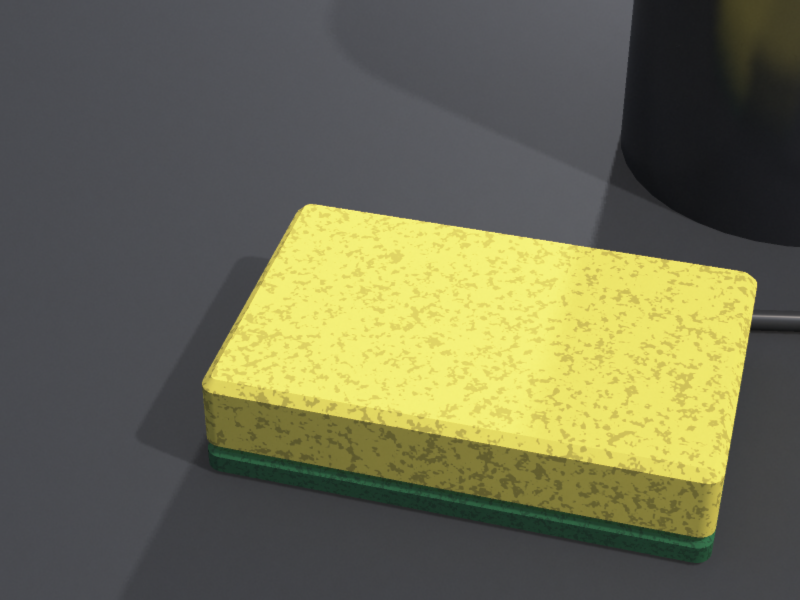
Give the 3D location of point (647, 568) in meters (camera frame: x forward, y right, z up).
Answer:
(0.327, 0.048, -0.052)

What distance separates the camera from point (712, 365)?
13.31 inches

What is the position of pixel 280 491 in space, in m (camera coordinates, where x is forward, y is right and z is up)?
(0.344, -0.024, -0.039)

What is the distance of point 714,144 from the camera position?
0.40 metres

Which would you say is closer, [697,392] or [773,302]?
[697,392]

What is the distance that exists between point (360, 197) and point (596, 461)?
0.433 feet

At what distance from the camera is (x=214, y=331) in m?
0.39

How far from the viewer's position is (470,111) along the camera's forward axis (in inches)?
18.15

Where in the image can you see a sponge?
(487,379)

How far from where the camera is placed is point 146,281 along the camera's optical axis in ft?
1.31

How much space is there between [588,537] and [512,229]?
0.354 ft

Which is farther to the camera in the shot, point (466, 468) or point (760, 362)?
point (760, 362)

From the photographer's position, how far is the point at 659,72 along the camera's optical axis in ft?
1.34

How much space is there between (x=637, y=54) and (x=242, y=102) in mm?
112

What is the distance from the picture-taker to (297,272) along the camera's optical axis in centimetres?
36.3

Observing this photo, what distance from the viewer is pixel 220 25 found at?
49.9cm

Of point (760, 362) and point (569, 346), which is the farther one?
point (760, 362)

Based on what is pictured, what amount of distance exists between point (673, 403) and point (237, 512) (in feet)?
0.29
